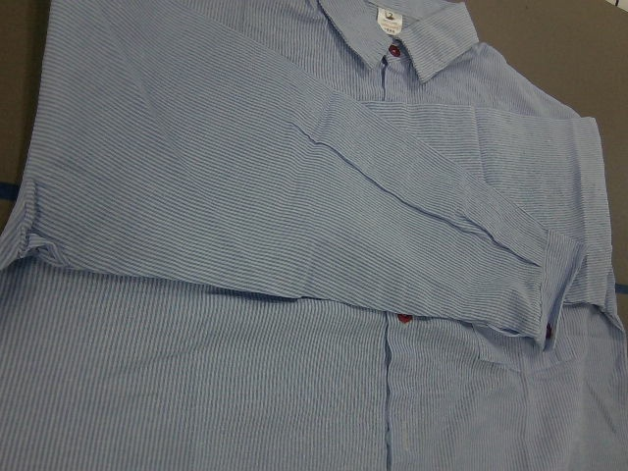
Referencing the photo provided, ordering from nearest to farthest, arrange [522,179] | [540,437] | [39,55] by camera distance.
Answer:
[39,55] → [540,437] → [522,179]

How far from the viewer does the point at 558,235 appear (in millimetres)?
438

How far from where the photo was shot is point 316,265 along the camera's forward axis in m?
0.33

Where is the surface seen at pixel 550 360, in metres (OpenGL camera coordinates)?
(0.209, -0.108, -0.403)

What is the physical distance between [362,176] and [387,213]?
1.40 inches

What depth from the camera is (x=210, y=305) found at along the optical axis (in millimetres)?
293

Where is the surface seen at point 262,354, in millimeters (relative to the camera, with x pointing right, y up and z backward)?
(-34, -77, -300)

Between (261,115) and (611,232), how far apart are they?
40.2cm

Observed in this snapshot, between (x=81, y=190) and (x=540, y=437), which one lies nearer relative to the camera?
(x=81, y=190)

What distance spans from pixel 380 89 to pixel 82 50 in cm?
23.3

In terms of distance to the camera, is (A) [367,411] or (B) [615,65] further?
(B) [615,65]

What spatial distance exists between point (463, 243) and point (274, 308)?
0.18m

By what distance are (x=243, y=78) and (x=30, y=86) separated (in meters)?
0.14

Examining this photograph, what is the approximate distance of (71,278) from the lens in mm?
266

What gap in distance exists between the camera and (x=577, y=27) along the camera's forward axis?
56.3 centimetres

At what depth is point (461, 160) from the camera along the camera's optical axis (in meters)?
0.42

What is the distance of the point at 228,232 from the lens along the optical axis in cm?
30.6

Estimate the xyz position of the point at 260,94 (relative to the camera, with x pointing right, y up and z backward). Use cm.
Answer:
(-4.1, 10.9, -34.6)

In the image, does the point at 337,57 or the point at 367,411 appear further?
the point at 337,57

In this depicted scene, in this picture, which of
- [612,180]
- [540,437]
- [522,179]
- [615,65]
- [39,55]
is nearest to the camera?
[39,55]

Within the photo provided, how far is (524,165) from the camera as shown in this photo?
453 mm

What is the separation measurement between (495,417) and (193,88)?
343mm

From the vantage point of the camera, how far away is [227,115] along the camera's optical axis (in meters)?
0.33
